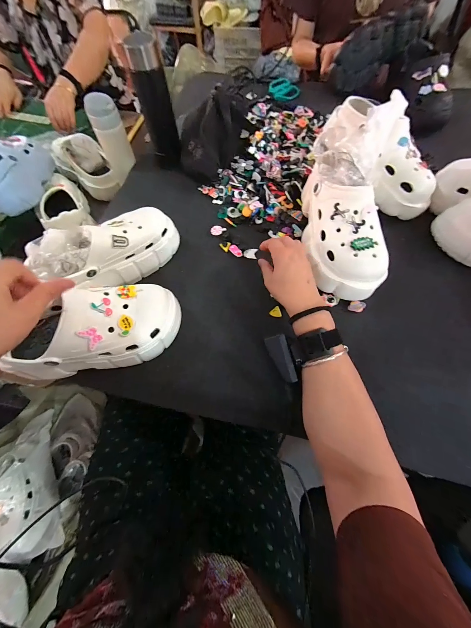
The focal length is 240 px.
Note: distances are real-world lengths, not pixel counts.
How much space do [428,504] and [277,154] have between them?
0.904 m

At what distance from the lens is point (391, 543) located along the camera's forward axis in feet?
0.745

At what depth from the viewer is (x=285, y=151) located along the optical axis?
1.766 ft

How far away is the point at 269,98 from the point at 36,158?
2.072ft

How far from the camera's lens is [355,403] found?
0.285 m

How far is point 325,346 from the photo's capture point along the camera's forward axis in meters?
0.303

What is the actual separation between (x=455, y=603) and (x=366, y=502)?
78 millimetres

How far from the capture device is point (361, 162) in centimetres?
37.5

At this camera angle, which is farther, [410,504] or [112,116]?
[112,116]

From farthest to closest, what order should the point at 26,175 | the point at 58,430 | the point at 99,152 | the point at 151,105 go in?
the point at 58,430
the point at 99,152
the point at 26,175
the point at 151,105

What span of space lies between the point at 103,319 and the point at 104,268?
0.345 ft

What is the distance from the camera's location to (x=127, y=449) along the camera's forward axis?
1.565ft

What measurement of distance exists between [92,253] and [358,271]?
0.399 m

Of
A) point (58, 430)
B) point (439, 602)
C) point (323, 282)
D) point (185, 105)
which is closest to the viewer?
point (439, 602)

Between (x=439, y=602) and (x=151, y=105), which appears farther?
(x=151, y=105)

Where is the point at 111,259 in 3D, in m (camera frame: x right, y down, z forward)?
(-0.195, -0.085, 0.371)

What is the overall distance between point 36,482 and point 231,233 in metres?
0.742

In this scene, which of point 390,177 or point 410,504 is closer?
point 410,504

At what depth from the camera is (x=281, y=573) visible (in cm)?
37.0

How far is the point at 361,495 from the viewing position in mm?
252

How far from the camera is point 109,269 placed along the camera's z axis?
383 mm

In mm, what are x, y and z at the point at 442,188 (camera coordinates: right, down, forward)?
(389, -236, 446)

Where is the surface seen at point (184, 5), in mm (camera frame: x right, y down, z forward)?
(-380, -2274, 1749)
